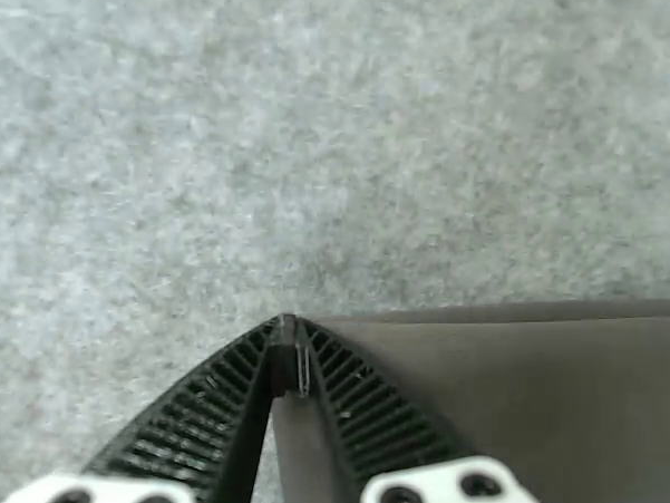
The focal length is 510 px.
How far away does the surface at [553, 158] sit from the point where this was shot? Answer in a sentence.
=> As far as I can tell, the surface at [553, 158] is 13.4 centimeters from the camera.
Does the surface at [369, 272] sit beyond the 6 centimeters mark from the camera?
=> Yes.
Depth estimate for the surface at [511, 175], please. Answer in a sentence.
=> From where the picture was taken, the surface at [511, 175] is about 13.3 centimeters away.
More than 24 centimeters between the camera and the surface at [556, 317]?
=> No.
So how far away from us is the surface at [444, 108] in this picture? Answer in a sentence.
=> The distance from the camera to the surface at [444, 108] comes out to 13.0 centimeters.
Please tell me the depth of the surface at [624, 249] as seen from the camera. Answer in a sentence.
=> The surface at [624, 249] sits 13.9 centimeters from the camera.
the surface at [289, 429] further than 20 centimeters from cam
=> No.
